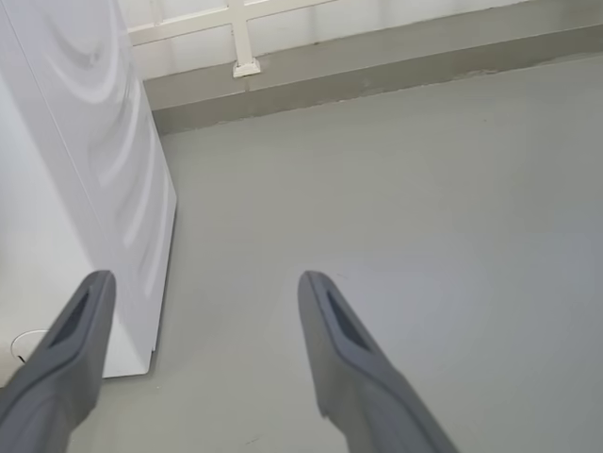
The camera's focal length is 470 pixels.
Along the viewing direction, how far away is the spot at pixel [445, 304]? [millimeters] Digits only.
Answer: 629
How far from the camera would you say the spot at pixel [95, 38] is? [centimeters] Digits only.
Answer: 50.8
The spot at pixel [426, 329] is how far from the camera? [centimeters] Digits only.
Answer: 59.8
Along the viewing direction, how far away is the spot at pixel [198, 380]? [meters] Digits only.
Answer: 0.562
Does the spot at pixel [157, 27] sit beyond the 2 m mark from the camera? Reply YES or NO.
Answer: NO
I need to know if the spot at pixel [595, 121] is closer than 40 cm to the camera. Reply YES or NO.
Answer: NO
